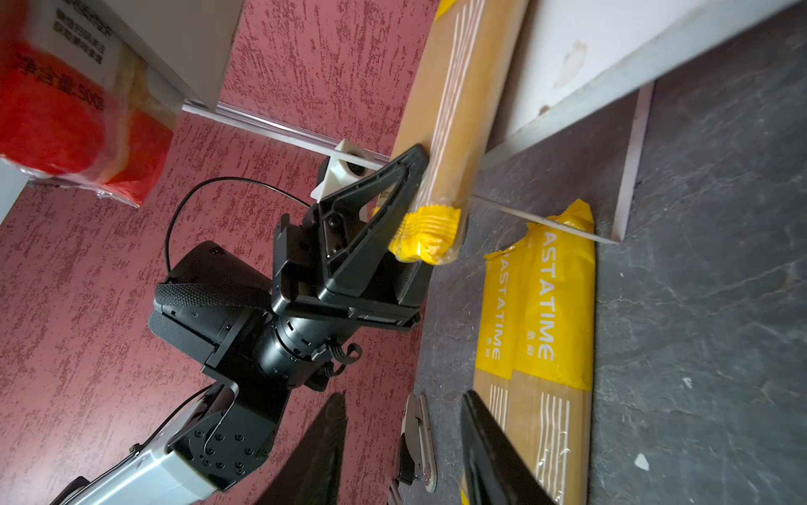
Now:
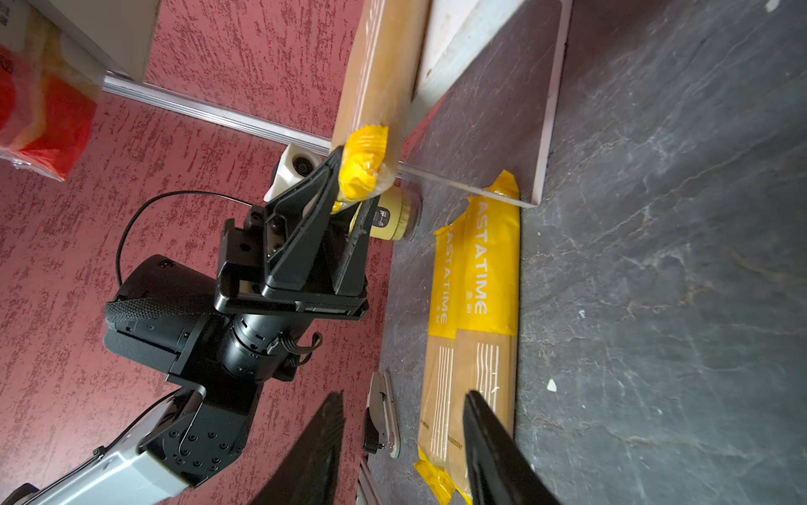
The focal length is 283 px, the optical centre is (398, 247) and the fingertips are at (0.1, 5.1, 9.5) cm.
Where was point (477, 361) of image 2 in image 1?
[541, 413]
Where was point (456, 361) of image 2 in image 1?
[512, 406]
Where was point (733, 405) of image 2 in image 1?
out of view
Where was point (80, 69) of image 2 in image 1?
[161, 100]
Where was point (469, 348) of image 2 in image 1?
[530, 396]
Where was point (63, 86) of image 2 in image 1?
[146, 118]
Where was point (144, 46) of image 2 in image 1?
[219, 74]
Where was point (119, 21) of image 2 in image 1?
[199, 52]
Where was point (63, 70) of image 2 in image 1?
[147, 103]
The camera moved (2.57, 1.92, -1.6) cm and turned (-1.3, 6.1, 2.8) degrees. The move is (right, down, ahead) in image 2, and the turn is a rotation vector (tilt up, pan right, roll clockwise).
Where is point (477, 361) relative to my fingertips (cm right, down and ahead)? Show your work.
Match in image 1: (541, 413)
Lens distortion: small
Corrected for the turn = (541, 413) rotated by (1.3, -6.1, -2.8) degrees = (511, 391)
Disparity in x = 511 − 477 = 34 px
Pixels from centre = 511 − 398 = 113 px
Depth = (focal length × move right − pixels from centre × move ahead) / disparity = (283 × 2.57 − 113 × (-1.6)) / 34 = (727.31 − (-180.8)) / 34 = 908.11 / 34 = 26.7 cm
Right of the camera ≈ 7.5 cm
Down from the camera ≈ 10.0 cm
From the fingertips = (right, down, depth) − fingertips = (7.5, 10.0, 26.7) − (0.1, 5.1, 9.5) = (7.4, 4.9, 17.2) cm
Between the fingers? no
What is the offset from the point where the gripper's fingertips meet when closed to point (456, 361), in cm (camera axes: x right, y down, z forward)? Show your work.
Match in image 1: (512, 406)
Lens distortion: small
Corrected for the turn = (512, 406) rotated by (1.3, -6.1, -2.8) degrees = (484, 387)
Disparity in x = 484 − 456 = 28 px
Pixels from centre = 484 − 398 = 86 px
Depth = (focal length × move right − pixels from centre × move ahead) / disparity = (283 × 2.57 − 86 × (-1.6)) / 28 = (727.31 − (-137.6)) / 28 = 864.91 / 28 = 30.9 cm
Right of the camera ≈ 6.4 cm
Down from the camera ≈ 11.6 cm
From the fingertips = (right, down, depth) − fingertips = (6.4, 11.6, 30.9) − (0.1, 5.1, 9.5) = (6.3, 6.5, 21.4) cm
Between the fingers? no
